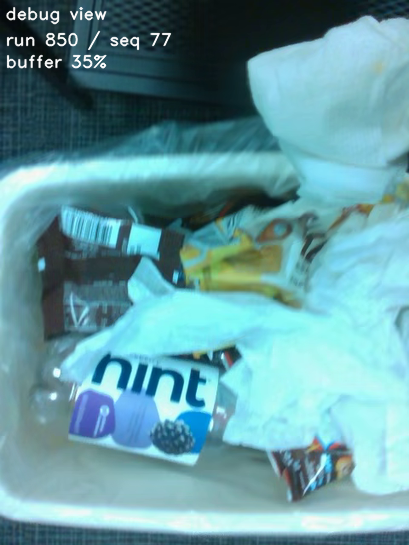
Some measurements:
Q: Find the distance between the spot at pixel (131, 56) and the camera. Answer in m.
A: The depth is 0.541 meters.
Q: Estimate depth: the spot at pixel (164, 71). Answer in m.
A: 0.538 meters or so.
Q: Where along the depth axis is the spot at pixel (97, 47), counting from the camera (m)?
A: Maybe 0.543 meters.
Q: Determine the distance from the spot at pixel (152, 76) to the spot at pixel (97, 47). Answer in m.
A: Somewhere around 0.067 meters.
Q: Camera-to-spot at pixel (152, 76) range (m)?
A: I'd estimate 0.539 meters.
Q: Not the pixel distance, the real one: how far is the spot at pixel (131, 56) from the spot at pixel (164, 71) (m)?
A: Best guess: 0.039 meters.
